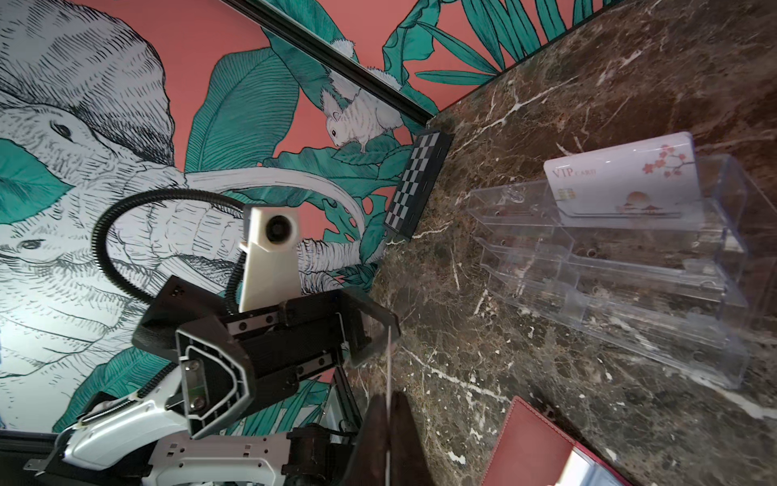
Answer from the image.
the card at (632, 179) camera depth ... 17 centimeters
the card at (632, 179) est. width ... 5 centimeters
